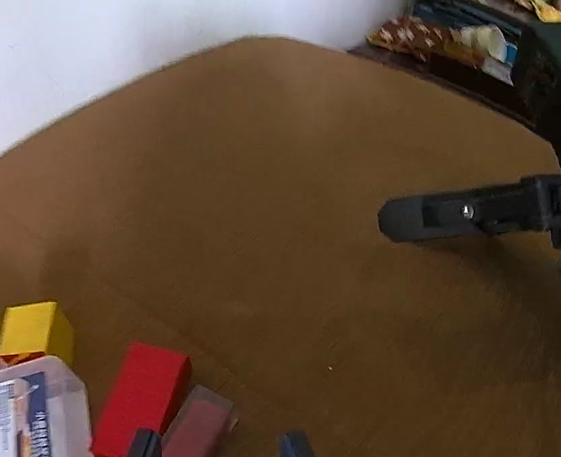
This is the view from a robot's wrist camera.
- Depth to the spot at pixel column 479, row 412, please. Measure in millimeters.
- Maybe 192 millimeters.
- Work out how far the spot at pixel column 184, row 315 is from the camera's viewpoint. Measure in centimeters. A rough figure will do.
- 23 centimeters or so.
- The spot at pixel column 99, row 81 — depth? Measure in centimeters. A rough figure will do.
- About 44 centimeters from the camera.
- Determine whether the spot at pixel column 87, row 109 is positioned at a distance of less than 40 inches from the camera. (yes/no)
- Yes
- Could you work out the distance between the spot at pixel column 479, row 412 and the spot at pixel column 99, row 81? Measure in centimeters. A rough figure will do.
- Just about 49 centimeters.
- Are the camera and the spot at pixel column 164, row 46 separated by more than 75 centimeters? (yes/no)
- No
